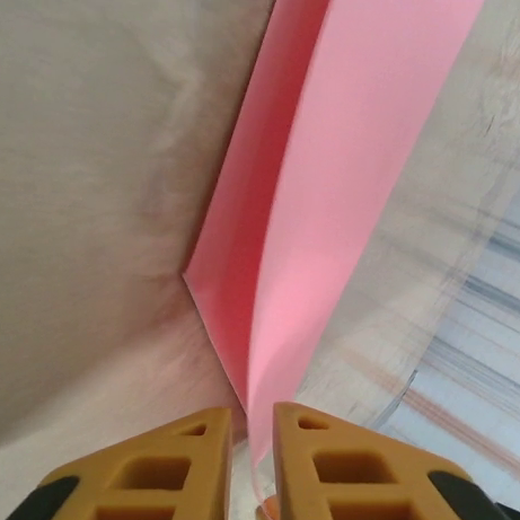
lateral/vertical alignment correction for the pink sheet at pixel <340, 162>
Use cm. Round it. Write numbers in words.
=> right three centimetres, then up four centimetres
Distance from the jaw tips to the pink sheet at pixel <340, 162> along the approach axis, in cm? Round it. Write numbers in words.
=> five centimetres
